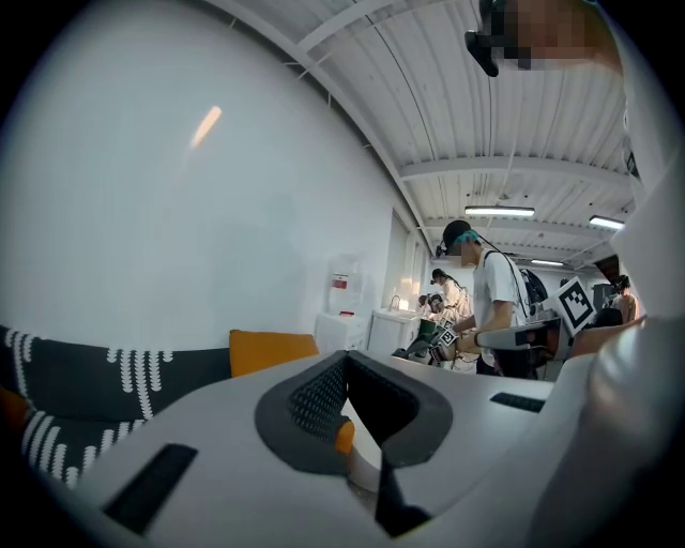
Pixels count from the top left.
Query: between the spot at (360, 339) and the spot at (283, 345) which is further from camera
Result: The spot at (360, 339).
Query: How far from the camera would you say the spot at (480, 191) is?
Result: 72 inches.
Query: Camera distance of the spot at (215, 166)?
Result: 21 inches.
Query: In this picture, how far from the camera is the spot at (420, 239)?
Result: 142 inches.
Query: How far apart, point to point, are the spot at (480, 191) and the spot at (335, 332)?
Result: 109 inches.
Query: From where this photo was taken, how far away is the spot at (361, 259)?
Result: 45 inches.
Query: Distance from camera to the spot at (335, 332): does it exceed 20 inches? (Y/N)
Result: Y.
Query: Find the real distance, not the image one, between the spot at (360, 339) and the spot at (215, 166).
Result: 53 inches.
